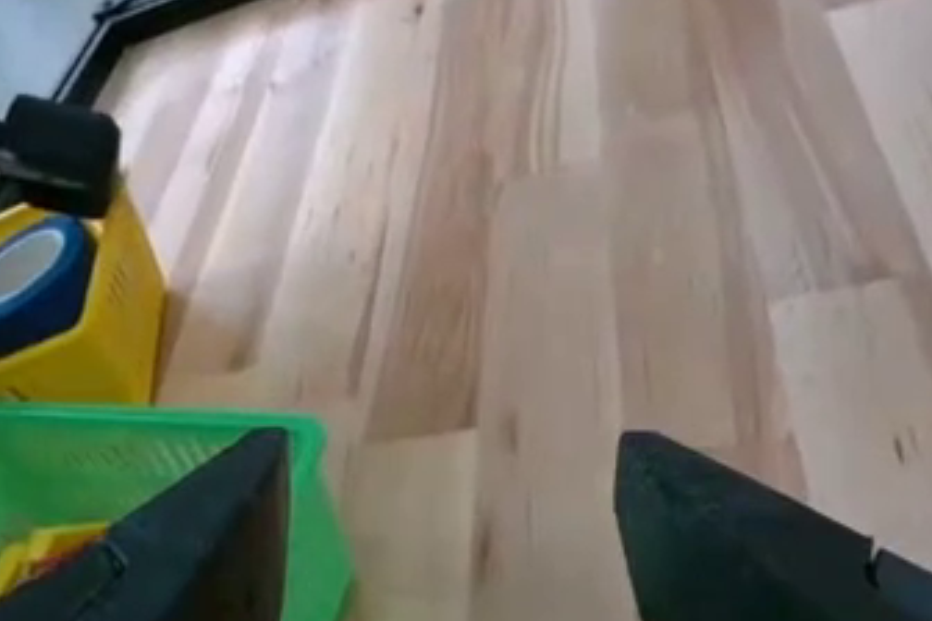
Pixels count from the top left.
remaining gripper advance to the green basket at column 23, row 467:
173 mm
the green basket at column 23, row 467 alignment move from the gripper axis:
131 mm to the left, 91 mm down
